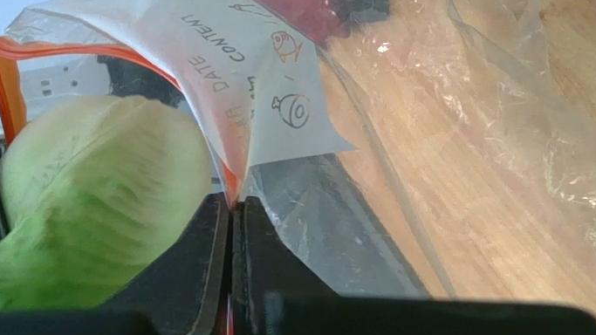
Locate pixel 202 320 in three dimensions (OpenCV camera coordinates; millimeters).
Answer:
(-12, 20, 72)

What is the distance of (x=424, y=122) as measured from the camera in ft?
1.200

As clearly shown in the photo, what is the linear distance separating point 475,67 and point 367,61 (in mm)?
90

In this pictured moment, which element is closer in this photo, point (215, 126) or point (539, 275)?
point (215, 126)

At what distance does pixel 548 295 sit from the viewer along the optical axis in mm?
312

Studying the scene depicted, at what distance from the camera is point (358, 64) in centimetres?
39.7

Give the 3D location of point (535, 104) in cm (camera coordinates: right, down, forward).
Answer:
(11.5, -3.1, 29.0)

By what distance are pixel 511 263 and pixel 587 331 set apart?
1.025 feet

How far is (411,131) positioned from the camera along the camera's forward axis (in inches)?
14.86

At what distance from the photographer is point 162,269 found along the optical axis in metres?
0.093

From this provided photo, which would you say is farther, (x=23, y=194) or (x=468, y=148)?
(x=468, y=148)

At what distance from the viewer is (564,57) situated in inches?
10.65

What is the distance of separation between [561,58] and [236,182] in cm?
19.7

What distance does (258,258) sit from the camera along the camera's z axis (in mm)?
99

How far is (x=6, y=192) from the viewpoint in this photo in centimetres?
19.9

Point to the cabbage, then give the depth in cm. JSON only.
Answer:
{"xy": [98, 181], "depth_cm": 17.3}

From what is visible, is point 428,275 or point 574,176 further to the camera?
point 428,275

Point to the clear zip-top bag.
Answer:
[517, 132]

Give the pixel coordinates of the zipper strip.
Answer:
(1, 85)

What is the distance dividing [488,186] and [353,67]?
12.6cm
